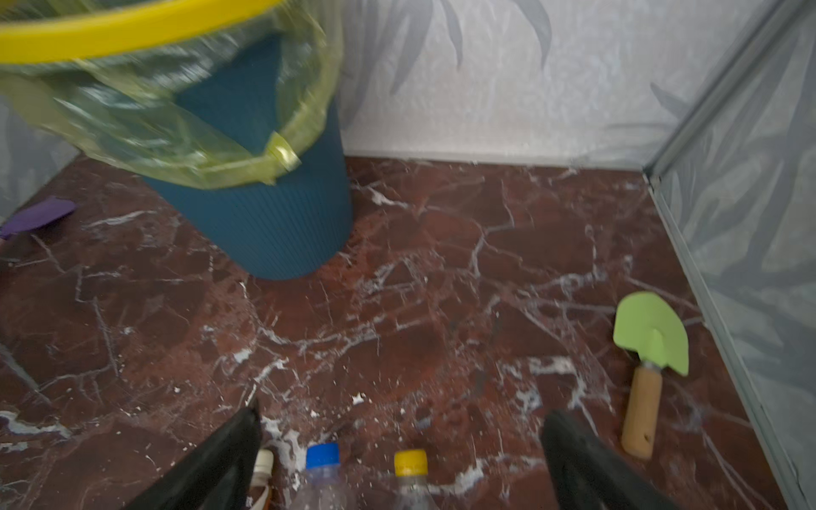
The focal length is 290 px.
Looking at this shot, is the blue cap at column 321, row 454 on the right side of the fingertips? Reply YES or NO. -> NO
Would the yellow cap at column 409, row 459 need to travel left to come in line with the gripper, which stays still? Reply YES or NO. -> YES
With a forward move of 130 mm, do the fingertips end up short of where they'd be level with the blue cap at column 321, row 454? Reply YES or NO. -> NO
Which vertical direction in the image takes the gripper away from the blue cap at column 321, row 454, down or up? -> up
